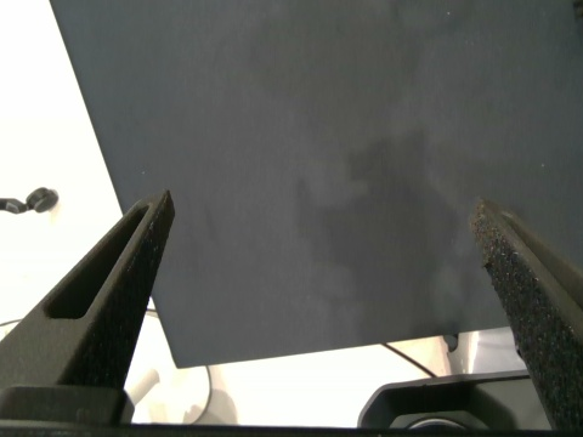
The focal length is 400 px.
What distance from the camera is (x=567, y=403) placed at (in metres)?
0.079

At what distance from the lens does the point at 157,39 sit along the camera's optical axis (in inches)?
13.47

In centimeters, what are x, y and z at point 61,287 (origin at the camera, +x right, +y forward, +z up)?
(-4.8, 8.1, -1.4)

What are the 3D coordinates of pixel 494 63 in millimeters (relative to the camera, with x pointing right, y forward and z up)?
(151, 291, 115)

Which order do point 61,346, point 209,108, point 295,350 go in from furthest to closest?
point 295,350, point 209,108, point 61,346

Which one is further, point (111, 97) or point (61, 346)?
point (111, 97)

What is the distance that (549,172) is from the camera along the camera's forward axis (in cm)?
29.8

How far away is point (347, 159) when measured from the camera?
330mm

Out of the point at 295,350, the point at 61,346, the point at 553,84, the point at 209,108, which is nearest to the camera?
the point at 61,346

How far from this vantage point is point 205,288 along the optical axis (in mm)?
386

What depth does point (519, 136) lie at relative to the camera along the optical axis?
0.298 m

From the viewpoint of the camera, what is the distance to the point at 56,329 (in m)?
0.071

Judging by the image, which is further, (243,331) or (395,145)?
(243,331)

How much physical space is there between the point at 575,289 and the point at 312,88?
26.9cm

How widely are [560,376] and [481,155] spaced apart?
0.844ft

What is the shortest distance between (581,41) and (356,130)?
166mm

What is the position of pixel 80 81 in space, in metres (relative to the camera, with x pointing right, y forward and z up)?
(-0.198, 0.366, 0.128)

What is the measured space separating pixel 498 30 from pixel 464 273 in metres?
0.188

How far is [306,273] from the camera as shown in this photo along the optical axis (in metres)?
0.360

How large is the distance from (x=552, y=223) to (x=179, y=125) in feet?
1.051

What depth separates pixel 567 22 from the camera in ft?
0.903

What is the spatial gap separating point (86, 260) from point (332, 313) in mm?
298

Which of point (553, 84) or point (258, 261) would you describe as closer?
point (553, 84)
